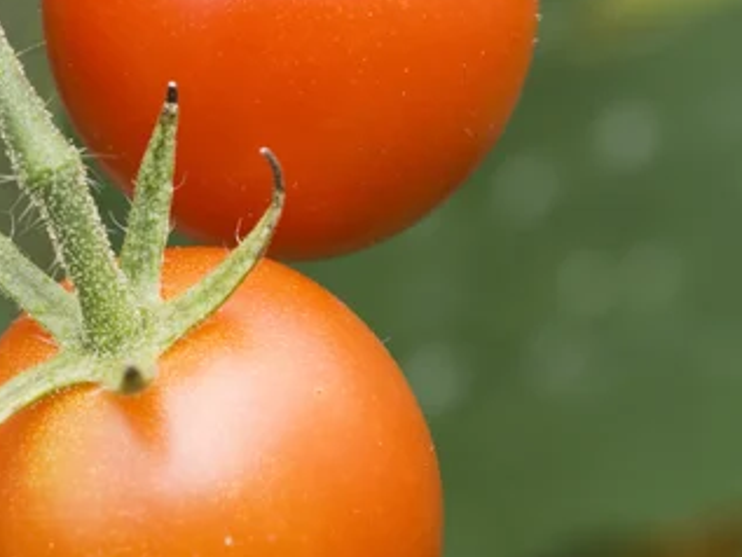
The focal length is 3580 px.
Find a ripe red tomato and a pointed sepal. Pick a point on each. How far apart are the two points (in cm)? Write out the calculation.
Ripe red tomato: at (214, 530), depth ≈ 24.7 cm
Pointed sepal: at (153, 202), depth ≈ 25.0 cm
Gap across the image ≈ 2.3 cm
Depth gap = 25.0 - 24.7 = 0.3 cm
Total distance = √(gap across the image² + depth gap²) = √(2.3² + 0.3²) = 2.3 cm
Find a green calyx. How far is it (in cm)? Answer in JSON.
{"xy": [66, 305], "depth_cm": 25.3}
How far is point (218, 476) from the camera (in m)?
0.248
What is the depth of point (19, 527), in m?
0.250
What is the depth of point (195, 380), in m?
0.251
